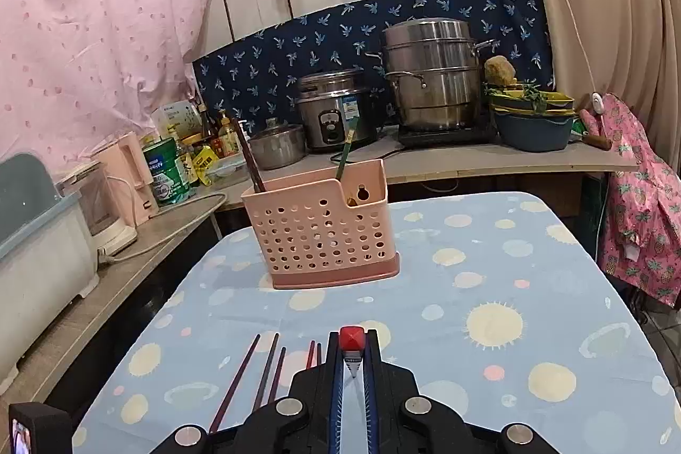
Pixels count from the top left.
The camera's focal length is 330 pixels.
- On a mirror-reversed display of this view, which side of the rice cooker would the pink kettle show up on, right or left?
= right
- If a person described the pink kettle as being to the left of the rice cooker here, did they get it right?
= yes
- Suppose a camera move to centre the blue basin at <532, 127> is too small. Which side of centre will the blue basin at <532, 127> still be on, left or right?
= right
